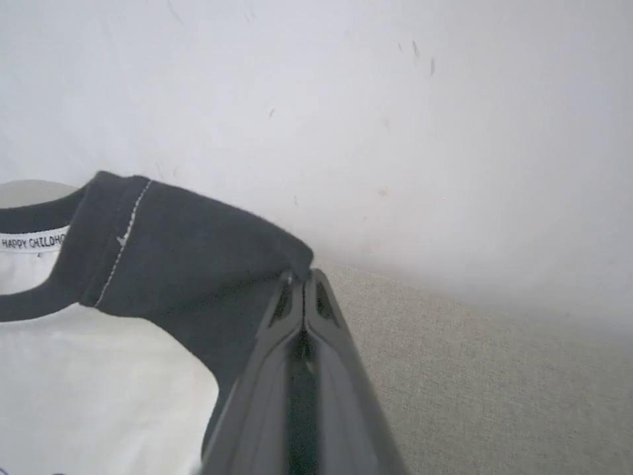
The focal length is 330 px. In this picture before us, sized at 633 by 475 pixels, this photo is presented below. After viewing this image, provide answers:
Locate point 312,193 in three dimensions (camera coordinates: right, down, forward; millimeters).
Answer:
(-7, -61, 462)

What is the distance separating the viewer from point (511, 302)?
1.477ft

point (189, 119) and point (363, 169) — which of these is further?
point (189, 119)

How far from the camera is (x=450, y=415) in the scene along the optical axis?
0.248 metres

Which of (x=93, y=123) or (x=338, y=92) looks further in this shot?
(x=93, y=123)

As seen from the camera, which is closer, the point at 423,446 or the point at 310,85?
the point at 423,446

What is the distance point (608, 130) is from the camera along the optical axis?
28.2cm

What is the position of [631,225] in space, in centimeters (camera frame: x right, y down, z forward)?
(31.5, -1.2, 32.6)

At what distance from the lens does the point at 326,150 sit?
40.6cm

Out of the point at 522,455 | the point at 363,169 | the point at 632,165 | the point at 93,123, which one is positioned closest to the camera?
the point at 522,455

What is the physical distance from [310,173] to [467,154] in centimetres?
19.1

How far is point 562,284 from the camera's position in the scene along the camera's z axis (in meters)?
0.402

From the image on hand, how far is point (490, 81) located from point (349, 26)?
0.138 m

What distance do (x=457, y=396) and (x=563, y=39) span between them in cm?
29.3

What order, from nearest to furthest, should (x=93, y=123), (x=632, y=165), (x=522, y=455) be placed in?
(x=522, y=455) < (x=632, y=165) < (x=93, y=123)

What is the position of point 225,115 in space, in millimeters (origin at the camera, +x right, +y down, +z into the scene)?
(-121, -162, 428)

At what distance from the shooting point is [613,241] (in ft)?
1.128

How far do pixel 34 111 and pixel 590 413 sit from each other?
2.999ft

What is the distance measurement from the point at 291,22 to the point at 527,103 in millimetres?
235

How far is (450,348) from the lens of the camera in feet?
0.967

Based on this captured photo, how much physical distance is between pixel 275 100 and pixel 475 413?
1.209 ft

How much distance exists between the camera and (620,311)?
0.393 metres

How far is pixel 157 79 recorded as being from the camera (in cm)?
43.1
